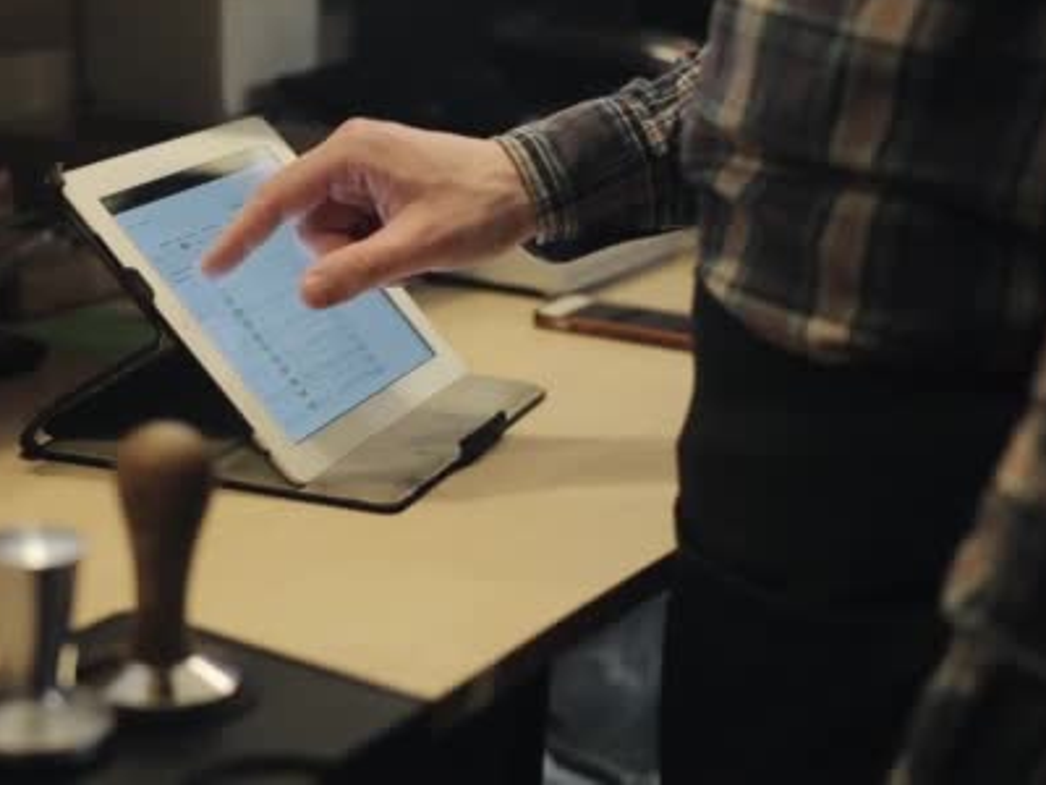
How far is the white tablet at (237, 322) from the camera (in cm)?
188.2
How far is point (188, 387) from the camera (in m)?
1.883
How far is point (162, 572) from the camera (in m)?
1.494
